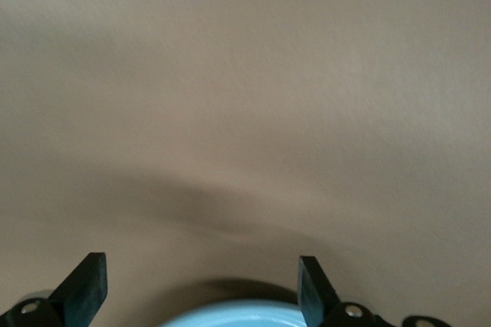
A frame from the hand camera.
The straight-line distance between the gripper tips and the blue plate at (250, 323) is 79 mm.
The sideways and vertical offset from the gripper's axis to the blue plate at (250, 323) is 28 mm to the right and 58 mm down.
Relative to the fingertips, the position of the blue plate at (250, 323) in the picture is lower.
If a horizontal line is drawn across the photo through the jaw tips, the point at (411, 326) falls below it.
